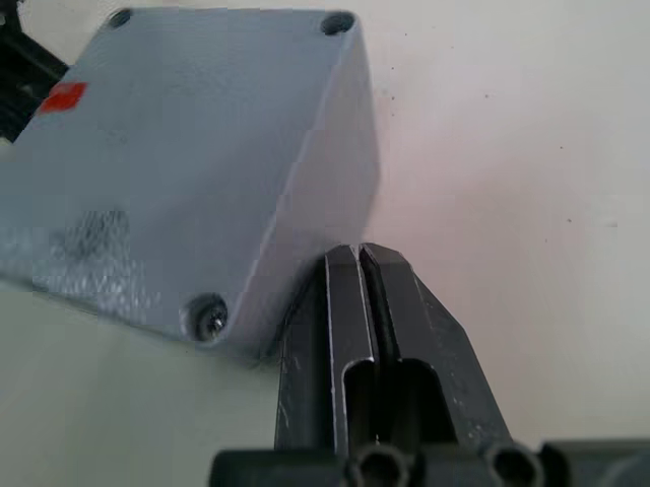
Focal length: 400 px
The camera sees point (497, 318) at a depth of 9.8 centimeters.
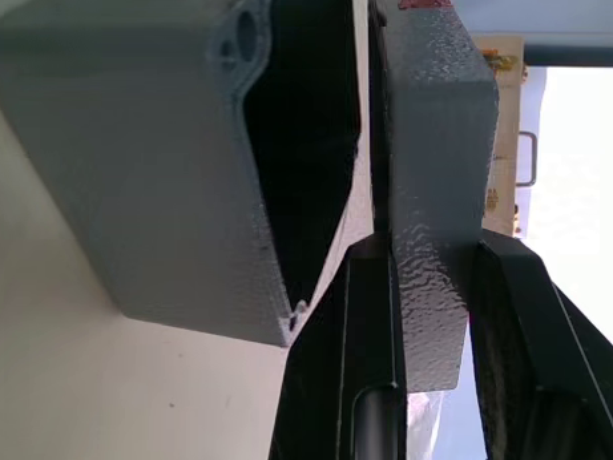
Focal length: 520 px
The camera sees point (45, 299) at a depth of 9.6 centimeters.
